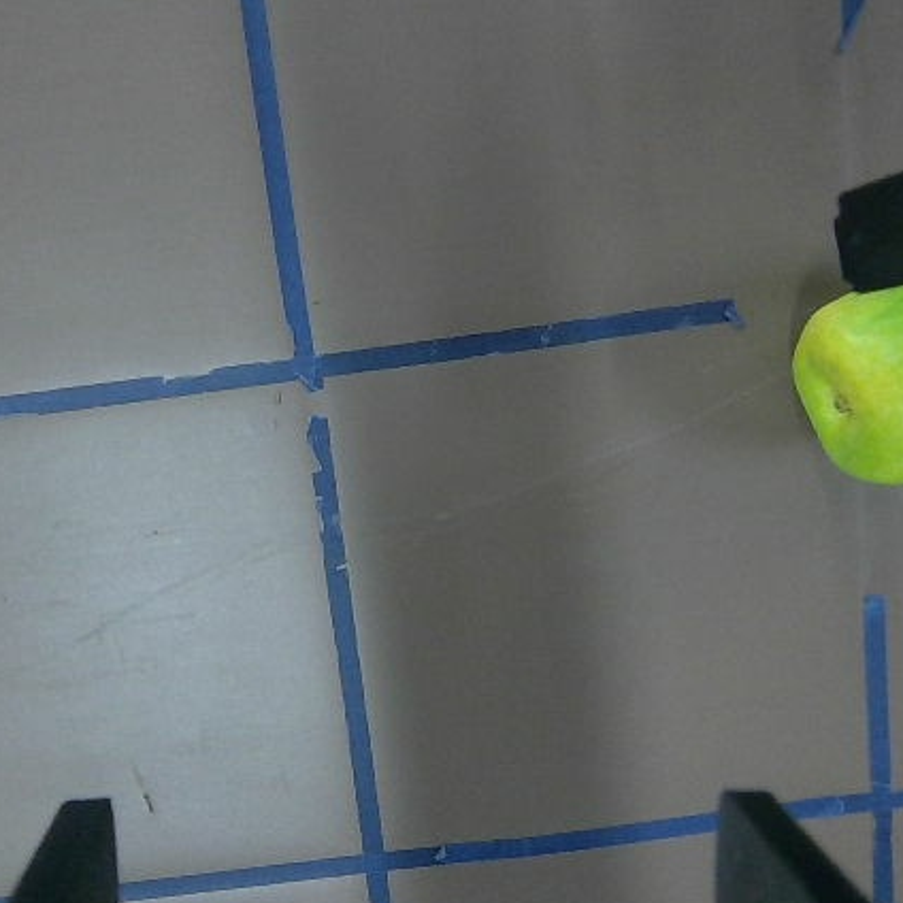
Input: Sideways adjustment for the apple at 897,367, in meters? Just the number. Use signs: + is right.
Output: 0.197
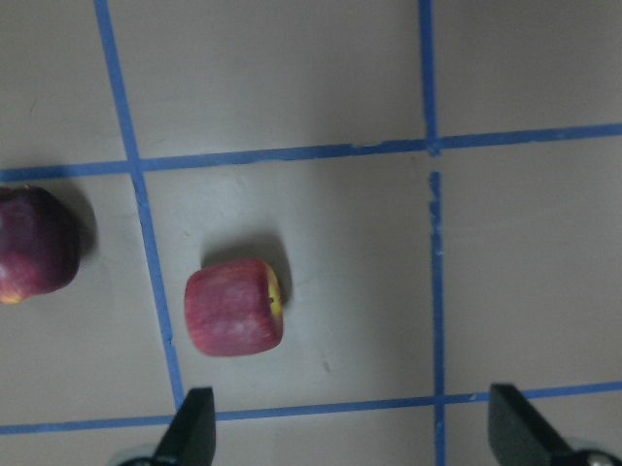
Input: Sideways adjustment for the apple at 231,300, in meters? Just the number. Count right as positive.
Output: -0.073
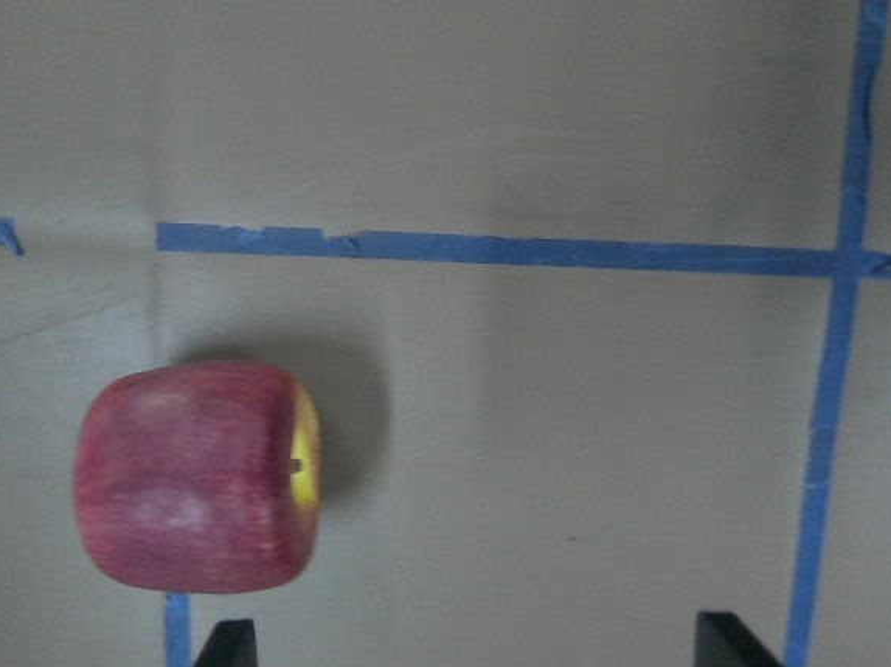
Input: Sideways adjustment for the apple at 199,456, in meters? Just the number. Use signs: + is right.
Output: -0.075
